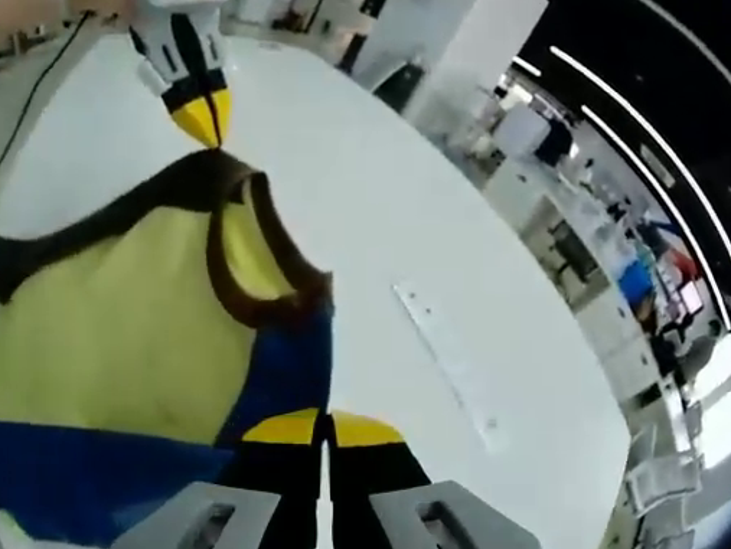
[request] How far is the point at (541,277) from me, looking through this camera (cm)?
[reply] Close to 77.9 cm.
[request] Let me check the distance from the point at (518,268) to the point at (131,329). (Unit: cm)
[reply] About 79.3 cm, straight-line.
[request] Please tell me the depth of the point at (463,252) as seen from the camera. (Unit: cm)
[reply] About 62.1 cm.
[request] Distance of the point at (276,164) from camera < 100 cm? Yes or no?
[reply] yes
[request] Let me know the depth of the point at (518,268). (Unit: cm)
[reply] Approximately 72.2 cm.
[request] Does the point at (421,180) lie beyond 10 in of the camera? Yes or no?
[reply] yes
